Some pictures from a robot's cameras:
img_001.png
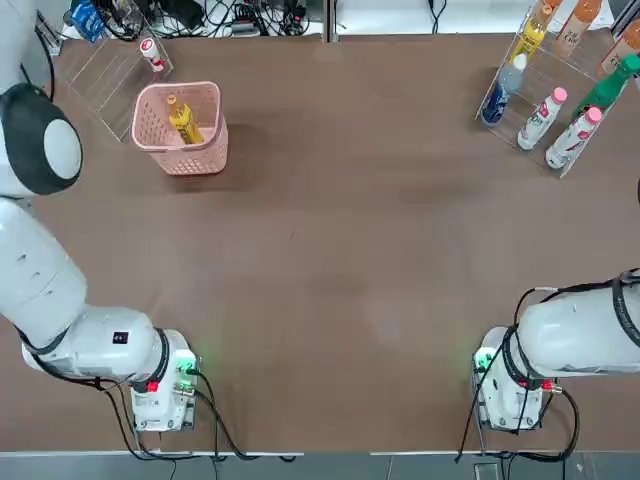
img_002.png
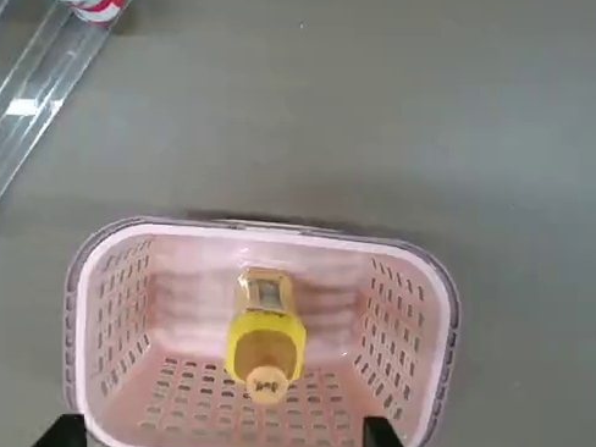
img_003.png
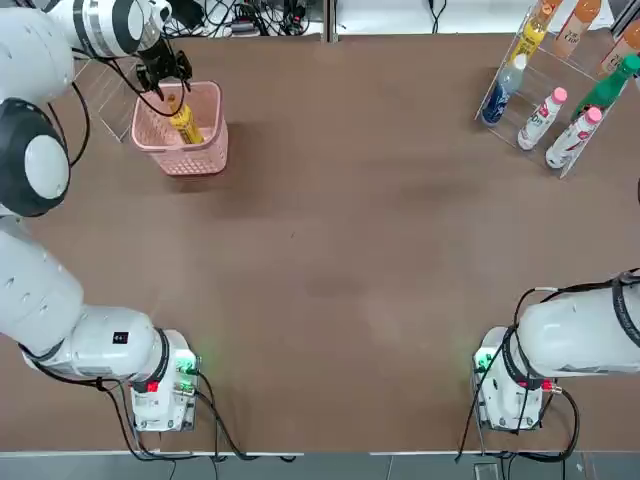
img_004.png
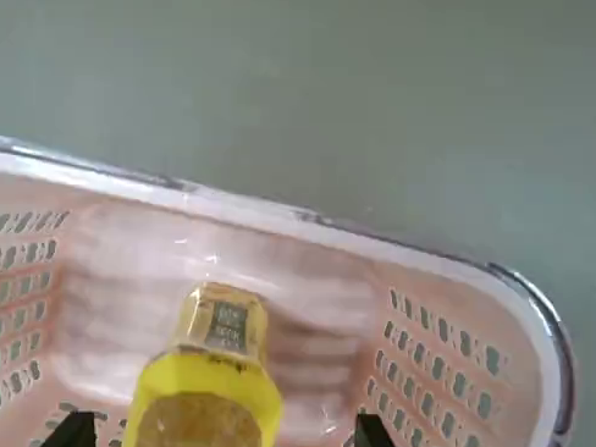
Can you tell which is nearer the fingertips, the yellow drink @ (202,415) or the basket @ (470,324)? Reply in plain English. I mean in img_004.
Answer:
The yellow drink is nearest.
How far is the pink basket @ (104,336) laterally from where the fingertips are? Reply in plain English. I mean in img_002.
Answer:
Close to 12.3 centimetres to the left.
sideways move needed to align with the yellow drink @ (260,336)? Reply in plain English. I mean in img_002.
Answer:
Just about 1.1 centimetres to the right.
